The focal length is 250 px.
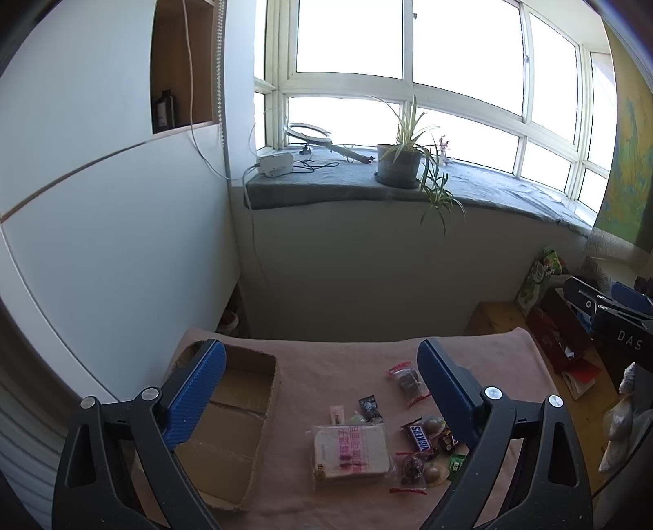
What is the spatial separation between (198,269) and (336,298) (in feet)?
1.611

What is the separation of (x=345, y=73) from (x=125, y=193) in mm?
1535

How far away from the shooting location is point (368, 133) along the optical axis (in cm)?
143.0

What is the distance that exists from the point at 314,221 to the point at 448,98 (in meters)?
1.432

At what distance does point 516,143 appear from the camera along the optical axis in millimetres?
1354

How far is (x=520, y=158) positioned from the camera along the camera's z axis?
139.1 centimetres

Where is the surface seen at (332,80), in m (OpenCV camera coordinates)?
(0.069, -1.205, 1.250)

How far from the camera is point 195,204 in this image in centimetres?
51.2

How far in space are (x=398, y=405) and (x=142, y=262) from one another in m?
0.489

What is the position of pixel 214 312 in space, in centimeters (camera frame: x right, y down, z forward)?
(-29.9, 11.6, 65.1)

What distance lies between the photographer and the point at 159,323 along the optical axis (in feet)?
1.285

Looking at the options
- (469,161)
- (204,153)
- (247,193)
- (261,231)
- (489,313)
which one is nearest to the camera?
(204,153)

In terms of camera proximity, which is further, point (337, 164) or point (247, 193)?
point (337, 164)

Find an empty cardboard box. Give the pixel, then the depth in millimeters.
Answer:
(232,432), 310 millimeters

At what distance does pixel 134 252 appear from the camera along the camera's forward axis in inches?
12.67

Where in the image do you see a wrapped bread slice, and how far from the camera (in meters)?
[350,451], 0.272 meters

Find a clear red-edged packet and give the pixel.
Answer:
(409, 380)

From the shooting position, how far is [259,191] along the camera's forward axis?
2.258ft

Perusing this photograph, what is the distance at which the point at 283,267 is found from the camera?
824mm

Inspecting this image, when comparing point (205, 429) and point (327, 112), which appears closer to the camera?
point (205, 429)
